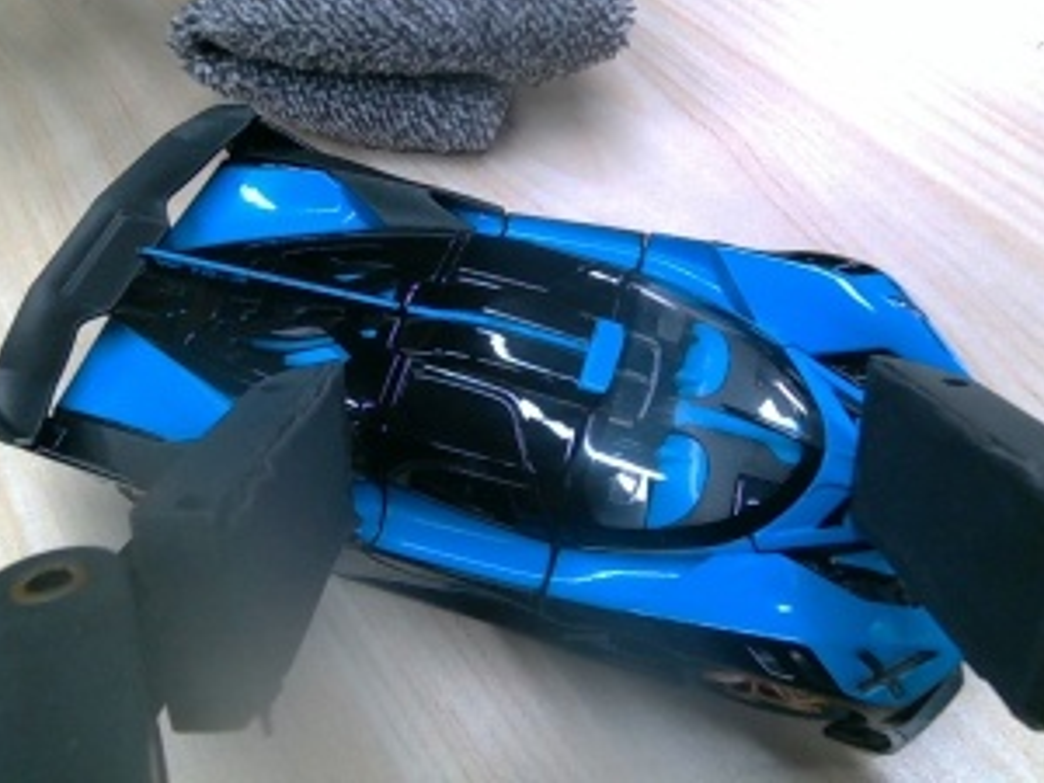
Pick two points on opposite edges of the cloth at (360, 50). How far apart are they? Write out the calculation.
Physical span ≈ 9.1 cm
Edges: (175, 50), (617, 50)
Apparent span = 617 - 175 = 442 px
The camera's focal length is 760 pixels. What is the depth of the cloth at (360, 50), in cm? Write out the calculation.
Distance = focal length × physical span / apparent span = 760 × 9.1 / 442 = 15.6 cm
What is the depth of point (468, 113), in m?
0.163
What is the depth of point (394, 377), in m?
0.104
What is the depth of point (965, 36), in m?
0.183
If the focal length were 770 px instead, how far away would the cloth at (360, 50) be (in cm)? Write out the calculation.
Distance = focal length × physical span / apparent span = 770 × 9.1 / 442 = 15.9 cm
